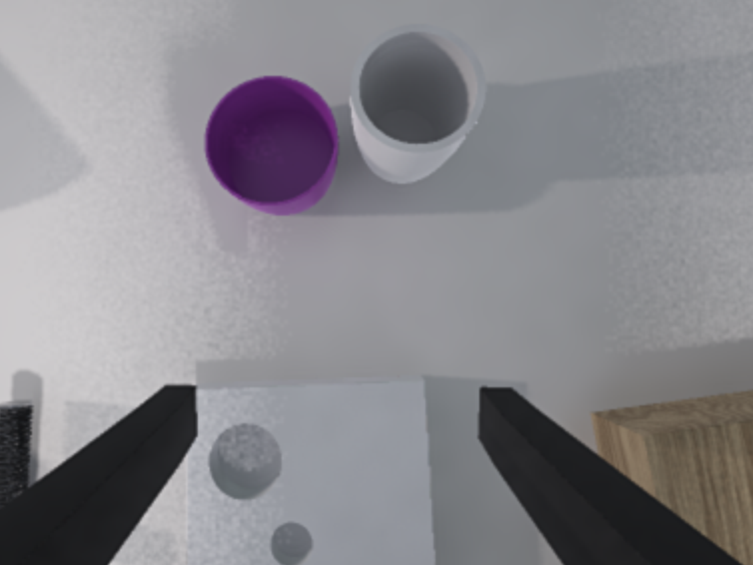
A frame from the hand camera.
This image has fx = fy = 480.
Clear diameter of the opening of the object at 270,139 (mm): 58 mm
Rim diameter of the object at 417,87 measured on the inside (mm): 46 mm
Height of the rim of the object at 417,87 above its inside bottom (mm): 64 mm
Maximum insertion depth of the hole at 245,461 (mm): 15 mm
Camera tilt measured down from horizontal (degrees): 86°
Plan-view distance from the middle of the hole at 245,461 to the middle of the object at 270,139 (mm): 147 mm
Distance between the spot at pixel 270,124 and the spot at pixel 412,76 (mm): 76 mm
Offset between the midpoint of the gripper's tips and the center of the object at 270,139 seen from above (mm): 113 mm
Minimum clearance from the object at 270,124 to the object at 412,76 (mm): 7 mm
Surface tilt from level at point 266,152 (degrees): 0°
